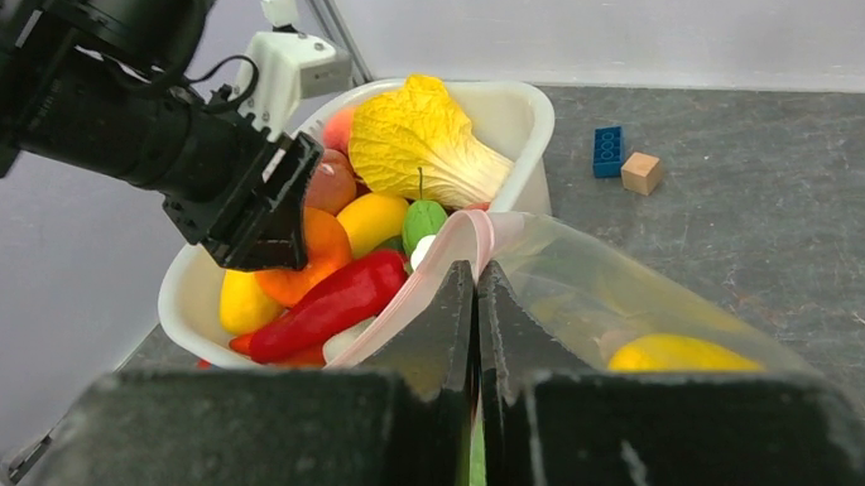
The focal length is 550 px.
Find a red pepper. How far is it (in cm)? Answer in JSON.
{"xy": [349, 297], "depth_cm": 42.0}
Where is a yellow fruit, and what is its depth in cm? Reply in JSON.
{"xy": [371, 217], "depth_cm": 52.0}
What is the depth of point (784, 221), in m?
0.502
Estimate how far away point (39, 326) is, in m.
0.628
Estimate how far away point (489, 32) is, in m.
0.792
